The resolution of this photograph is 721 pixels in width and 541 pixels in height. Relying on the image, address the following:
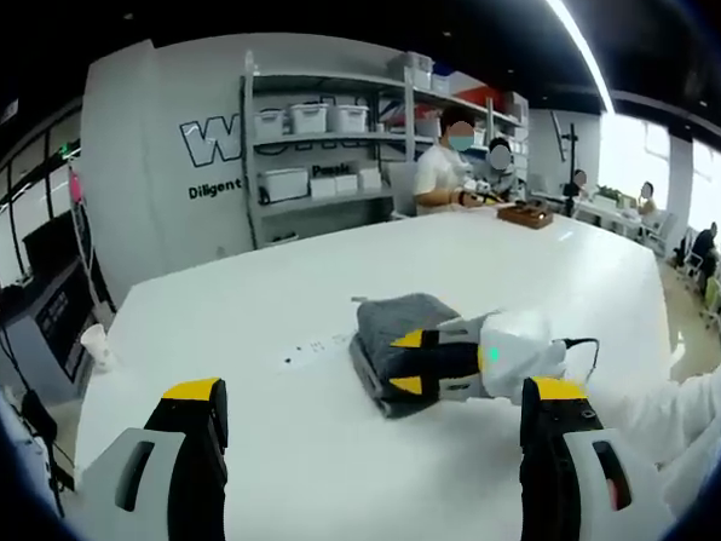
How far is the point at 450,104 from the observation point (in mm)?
2627

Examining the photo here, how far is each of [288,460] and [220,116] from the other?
2.616 meters

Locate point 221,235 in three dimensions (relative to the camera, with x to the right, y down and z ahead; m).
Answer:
(-1.377, -0.345, 2.267)

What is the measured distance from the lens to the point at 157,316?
51.0 centimetres

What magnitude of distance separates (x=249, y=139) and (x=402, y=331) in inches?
70.78

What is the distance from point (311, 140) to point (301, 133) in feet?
2.289

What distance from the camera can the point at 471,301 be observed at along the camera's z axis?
0.532 meters

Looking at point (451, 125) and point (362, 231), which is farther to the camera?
point (451, 125)

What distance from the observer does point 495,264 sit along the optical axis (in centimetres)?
70.1

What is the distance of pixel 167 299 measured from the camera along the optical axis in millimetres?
589

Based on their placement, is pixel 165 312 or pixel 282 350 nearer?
pixel 282 350

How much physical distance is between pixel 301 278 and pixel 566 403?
0.650m

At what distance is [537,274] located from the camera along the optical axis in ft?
2.058

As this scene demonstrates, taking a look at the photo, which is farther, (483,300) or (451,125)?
(451,125)

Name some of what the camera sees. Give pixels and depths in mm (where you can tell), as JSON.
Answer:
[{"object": "white sleeve", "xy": [669, 403]}, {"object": "paper cup", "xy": [97, 343]}, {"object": "wooden tray", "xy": [520, 216], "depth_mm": 1107}, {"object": "white table", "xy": [282, 464], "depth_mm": 231}, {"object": "dark grey towel", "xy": [397, 324], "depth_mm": 376}]

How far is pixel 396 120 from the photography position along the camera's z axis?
2.759m

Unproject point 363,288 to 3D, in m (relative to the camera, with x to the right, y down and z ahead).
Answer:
(0.007, 0.043, 0.616)

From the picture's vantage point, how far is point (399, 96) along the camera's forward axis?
99.26 inches
